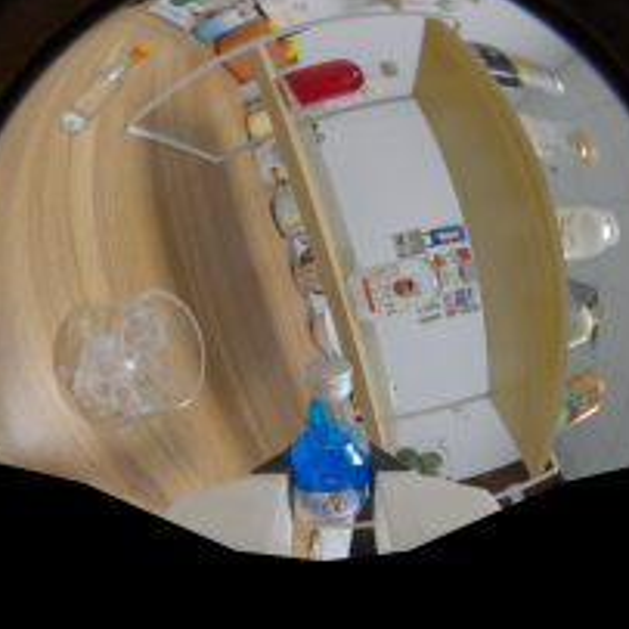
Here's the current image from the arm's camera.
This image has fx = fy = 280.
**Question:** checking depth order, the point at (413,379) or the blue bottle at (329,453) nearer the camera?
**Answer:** The blue bottle at (329,453)

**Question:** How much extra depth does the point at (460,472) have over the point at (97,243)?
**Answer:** Approximately 2107 millimetres

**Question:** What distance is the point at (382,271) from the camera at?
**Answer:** Approximately 183 millimetres

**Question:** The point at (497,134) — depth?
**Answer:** Approximately 140 millimetres

